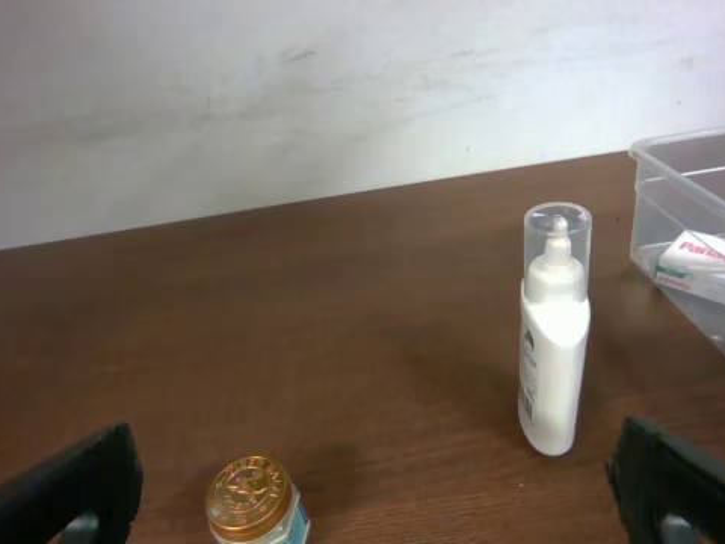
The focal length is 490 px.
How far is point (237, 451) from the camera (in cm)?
31.3
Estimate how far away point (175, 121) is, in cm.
56.9
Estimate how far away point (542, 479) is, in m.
0.268
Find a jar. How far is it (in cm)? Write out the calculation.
Location: (252, 500)
Endpoints: (206, 500), (299, 500)
Size in pixels = 299 - 206 = 93 px
Physical size ~ 4.3 cm
Depth = focal length * physical size / size in pixels = 490 * 4.3 / 93 = 22.7 cm
